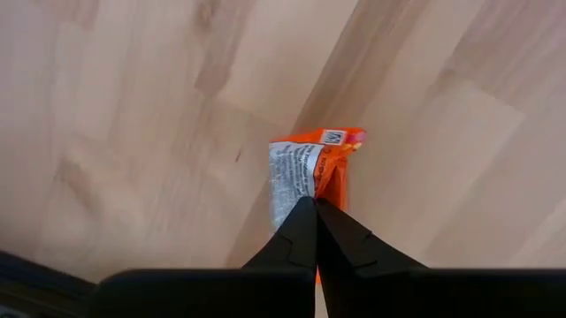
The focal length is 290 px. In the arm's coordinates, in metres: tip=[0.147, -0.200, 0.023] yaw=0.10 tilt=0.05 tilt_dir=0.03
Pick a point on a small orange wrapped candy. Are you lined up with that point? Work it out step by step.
Small orange wrapped candy: at (311, 166)
Spot straight below the gripper: (303, 176)
Error right in the picture: about 0.000 m
Error up in the picture: about 0.017 m
Picture right, in the arm's axes = (cos(yaw), sin(yaw)) = (cos(0.10), sin(0.10)) = (0.995, 0.100)
Picture up, in the arm's axes = (-sin(yaw), cos(yaw)) = (-0.100, 0.995)
Move = error right * picture right + error up * picture up = 0.000 * (0.995, 0.100) + 0.017 * (-0.100, 0.995) = (-0.002, 0.017) m
New position = tip + move = (0.147, -0.200) + (-0.002, 0.017) = (0.145, -0.183) m
Distance to move = sqrt((-0.002)^2 + 0.017^2) = 0.017 m
Lined up (within 0.02 m)? 0.017 < 0.02, so yes
